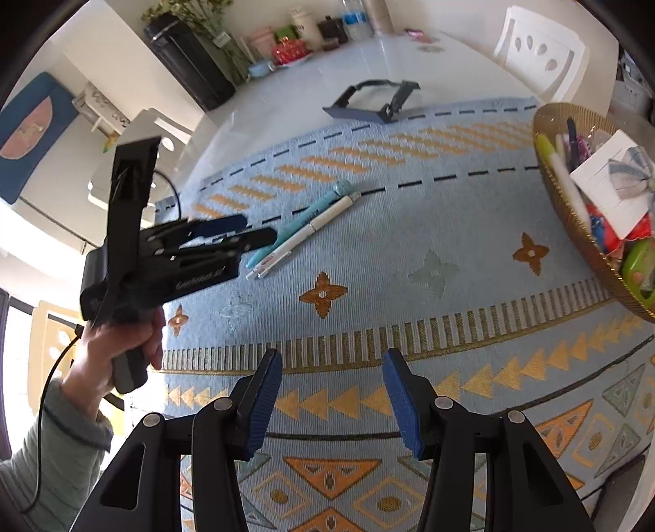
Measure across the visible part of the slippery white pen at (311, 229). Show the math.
True span ≈ 14.6 cm
Edges: (249, 279), (356, 193)
Span in the image = √((356 − 249)² + (279 − 193)²) = 137 px
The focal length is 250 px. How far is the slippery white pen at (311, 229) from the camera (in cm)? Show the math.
Distance = focal length × true span / span in the image = 250 × 14.6 / 137 = 26.6 cm
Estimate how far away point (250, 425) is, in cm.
7.0
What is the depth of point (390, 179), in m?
0.247
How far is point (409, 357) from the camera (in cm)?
18.6
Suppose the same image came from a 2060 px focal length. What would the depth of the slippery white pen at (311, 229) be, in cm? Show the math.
Distance = focal length × true span / span in the image = 2060 × 14.6 / 137 = 219.5 cm
